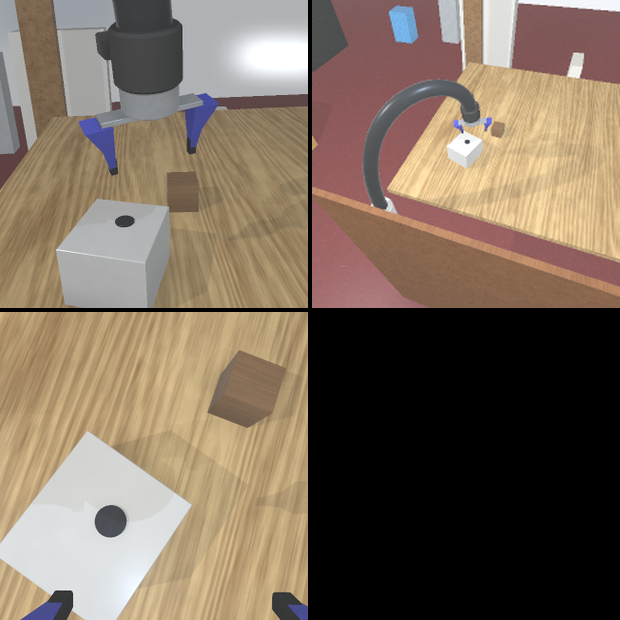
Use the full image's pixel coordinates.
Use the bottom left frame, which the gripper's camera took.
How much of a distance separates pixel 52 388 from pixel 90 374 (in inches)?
1.98

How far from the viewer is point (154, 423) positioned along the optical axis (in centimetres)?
30.6

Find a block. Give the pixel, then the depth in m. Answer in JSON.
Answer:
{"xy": [247, 390], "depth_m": 0.266}

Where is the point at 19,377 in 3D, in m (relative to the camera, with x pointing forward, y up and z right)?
(0.295, 0.107, -0.163)

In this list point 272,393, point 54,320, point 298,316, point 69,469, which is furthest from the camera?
point 298,316

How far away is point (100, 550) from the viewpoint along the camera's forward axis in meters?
0.20

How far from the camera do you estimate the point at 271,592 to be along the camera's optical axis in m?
0.29

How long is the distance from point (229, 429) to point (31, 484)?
24.8 cm

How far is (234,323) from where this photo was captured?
336mm

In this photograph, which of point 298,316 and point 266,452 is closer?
point 266,452

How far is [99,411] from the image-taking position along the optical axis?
0.30 meters

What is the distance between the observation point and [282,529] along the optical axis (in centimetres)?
30.7

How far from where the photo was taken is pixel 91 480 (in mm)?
205

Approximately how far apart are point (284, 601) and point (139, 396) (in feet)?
0.85

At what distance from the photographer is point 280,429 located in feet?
1.06

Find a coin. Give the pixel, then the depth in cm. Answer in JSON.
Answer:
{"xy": [110, 521], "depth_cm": 20.0}

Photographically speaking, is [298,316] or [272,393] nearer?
[272,393]

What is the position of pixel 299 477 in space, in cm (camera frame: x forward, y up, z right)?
(31.8, -1.5, 18.2)

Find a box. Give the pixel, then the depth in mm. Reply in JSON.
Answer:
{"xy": [73, 539], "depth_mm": 197}

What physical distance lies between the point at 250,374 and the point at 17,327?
0.28 metres
